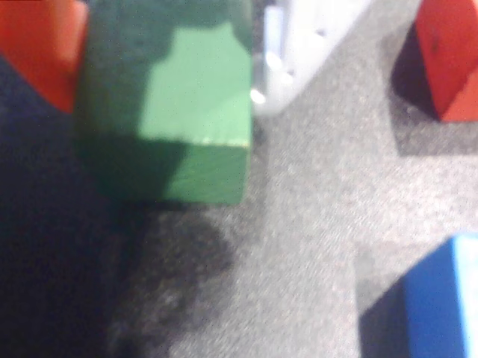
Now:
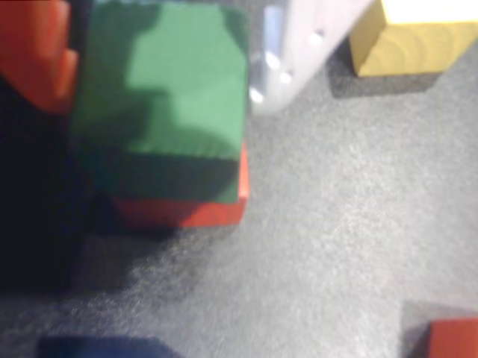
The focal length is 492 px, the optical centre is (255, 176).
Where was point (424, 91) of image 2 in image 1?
out of view
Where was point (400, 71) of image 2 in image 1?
out of view
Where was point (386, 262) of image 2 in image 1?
out of view
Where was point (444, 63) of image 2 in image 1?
out of view
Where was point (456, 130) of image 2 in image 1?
out of view
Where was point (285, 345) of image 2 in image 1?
out of view
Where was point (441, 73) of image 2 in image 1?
out of view
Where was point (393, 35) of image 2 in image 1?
out of view
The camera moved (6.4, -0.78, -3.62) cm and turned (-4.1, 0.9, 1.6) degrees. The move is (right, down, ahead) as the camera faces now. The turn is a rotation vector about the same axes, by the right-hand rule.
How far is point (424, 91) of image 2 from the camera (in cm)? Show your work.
Match in image 1: out of view, so can't triangulate
Depth by eye ≈ 18.3 cm
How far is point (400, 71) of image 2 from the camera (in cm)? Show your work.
Match in image 1: out of view, so can't triangulate
Depth by eye ≈ 18.1 cm
